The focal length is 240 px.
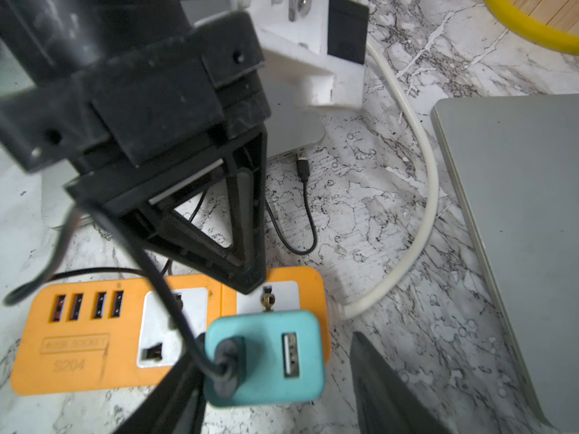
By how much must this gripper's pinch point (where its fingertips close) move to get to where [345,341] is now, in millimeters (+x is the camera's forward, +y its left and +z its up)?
(61, -37, -25)

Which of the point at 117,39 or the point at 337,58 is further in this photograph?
the point at 337,58

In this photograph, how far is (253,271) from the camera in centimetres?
12.6

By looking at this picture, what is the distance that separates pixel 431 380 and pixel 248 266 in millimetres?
130

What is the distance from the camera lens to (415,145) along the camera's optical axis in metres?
0.21

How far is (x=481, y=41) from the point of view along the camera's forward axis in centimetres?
25.6

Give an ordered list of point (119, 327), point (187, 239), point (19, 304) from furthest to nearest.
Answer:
point (19, 304), point (119, 327), point (187, 239)

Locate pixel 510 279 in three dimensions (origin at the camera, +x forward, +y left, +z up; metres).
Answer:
(0.164, -0.144, -0.038)

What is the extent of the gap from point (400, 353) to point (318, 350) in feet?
0.33

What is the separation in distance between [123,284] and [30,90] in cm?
11.0

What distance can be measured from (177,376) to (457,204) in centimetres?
20.6

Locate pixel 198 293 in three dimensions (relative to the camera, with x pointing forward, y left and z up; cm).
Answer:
(13.3, 5.0, -3.9)

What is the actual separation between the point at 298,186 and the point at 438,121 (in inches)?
5.04

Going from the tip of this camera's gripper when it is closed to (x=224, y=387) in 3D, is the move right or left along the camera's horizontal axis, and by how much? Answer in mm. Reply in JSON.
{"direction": "left", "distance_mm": 17}

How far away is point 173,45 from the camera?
5.9cm

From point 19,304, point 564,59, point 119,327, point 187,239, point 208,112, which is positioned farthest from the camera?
point 564,59

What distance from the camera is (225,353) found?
0.08 m

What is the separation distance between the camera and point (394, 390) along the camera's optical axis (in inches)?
2.60

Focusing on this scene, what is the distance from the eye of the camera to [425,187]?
195 mm

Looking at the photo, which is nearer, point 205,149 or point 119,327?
point 205,149

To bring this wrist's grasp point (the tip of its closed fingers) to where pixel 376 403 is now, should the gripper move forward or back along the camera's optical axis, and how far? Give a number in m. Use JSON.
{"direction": "back", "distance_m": 0.028}

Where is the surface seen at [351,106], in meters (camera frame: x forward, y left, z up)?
(0.128, -0.033, 0.054)

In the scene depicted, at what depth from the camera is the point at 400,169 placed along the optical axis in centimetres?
20.0

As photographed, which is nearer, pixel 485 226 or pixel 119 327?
pixel 119 327

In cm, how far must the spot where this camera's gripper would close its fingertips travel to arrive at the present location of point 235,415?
7.8

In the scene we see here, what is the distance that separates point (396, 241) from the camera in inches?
7.15

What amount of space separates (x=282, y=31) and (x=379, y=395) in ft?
0.44
